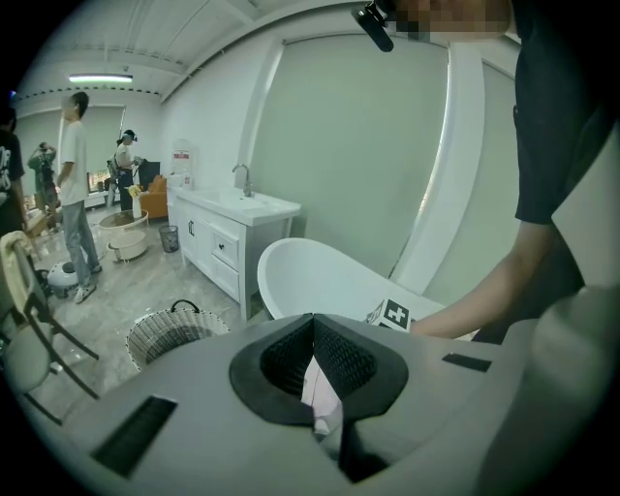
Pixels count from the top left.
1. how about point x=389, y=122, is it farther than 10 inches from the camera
Yep
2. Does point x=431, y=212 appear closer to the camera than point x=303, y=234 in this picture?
Yep
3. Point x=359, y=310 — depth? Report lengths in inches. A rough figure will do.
33 inches
